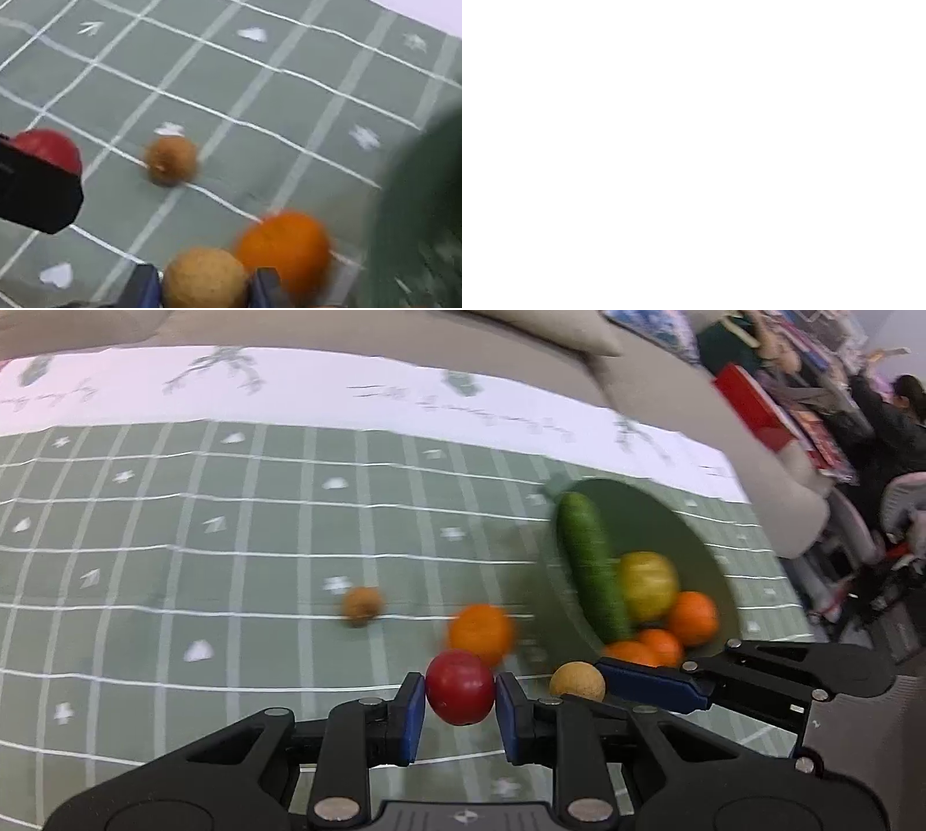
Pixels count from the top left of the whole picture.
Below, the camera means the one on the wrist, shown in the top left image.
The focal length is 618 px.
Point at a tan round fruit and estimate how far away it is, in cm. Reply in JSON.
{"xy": [205, 291], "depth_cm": 12.9}
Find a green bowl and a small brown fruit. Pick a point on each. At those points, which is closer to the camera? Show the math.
Green bowl: pixel (431, 175), depth ≈ 24.9 cm
Small brown fruit: pixel (172, 160), depth ≈ 30.3 cm
Comparison: 24.9 < 30.3
Closer: green bowl
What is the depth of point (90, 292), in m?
0.275
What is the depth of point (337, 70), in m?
0.371
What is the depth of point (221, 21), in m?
0.401
